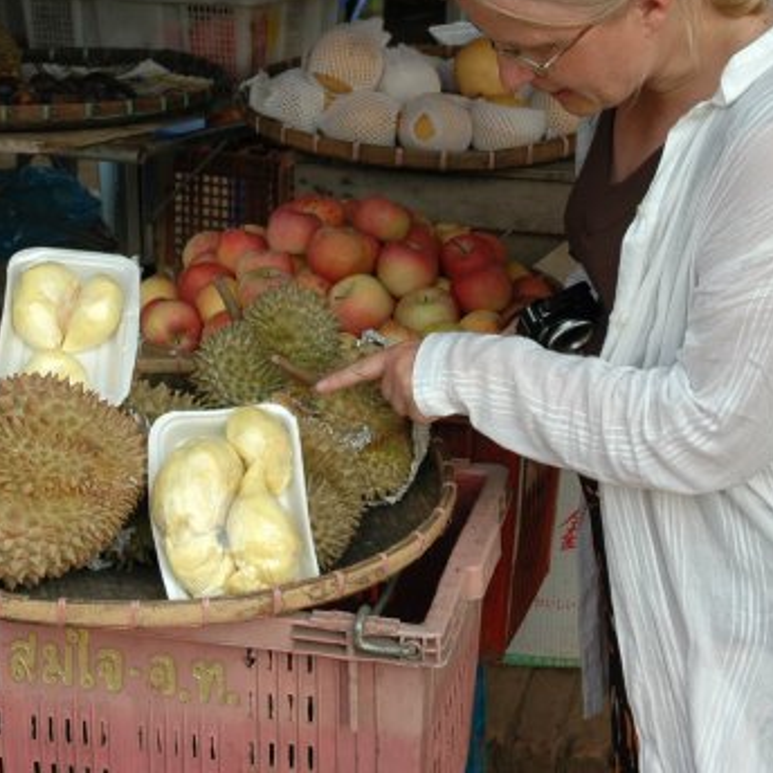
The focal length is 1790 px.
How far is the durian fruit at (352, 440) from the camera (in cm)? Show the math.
Edges: (288, 390), (409, 490)
Real size ~ 15.7 cm
Size in the image = sqrt((409 - 288)**2 + (490 - 390)**2) = 157 px
Distance = focal length * real size / size in the image = 1790 * 15.7 / 157 = 179.0 cm
